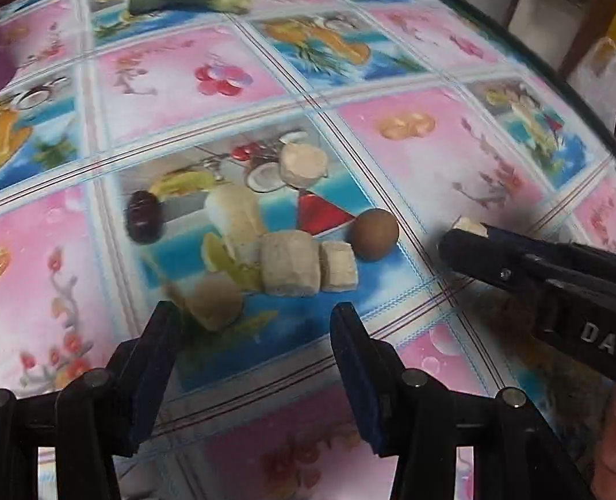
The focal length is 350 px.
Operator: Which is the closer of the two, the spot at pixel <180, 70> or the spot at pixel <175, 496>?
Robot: spot at pixel <175, 496>
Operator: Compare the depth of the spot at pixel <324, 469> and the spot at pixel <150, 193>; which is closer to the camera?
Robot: spot at pixel <324, 469>
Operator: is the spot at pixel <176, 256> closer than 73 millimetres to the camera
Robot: no
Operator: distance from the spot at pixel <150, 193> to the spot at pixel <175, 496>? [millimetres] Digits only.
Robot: 139
